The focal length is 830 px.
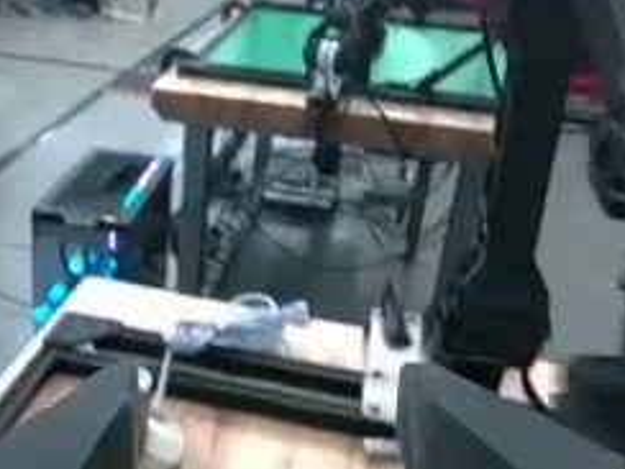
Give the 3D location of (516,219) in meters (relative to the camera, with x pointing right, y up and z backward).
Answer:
(0.150, 0.011, -0.648)

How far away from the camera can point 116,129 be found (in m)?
4.157

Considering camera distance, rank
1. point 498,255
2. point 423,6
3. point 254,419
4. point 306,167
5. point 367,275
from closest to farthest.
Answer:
1. point 498,255
2. point 254,419
3. point 423,6
4. point 367,275
5. point 306,167

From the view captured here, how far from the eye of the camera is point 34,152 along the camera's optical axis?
380.9 cm

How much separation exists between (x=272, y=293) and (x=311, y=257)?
306 millimetres

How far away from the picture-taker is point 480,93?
1854 mm

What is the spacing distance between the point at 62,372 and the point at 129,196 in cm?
128.0

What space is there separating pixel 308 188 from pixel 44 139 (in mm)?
1602

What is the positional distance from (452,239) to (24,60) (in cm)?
400.9

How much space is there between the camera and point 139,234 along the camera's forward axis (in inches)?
77.16

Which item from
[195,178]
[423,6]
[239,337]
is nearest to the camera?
[239,337]

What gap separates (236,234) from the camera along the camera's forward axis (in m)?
2.621

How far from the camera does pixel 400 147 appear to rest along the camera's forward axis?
171.7 cm

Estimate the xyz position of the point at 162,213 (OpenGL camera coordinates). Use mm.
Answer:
(-385, 52, -2089)

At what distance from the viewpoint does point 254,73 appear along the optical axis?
184.1 centimetres

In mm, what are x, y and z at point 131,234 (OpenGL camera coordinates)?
(-424, 0, -1903)

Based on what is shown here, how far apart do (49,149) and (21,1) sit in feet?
8.379

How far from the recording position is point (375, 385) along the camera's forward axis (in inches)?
29.76

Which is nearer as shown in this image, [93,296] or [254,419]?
[254,419]

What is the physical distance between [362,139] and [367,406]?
1.058 m

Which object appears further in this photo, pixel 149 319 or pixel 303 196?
pixel 303 196

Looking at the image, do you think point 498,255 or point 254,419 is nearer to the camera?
point 498,255

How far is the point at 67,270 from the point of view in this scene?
6.273ft
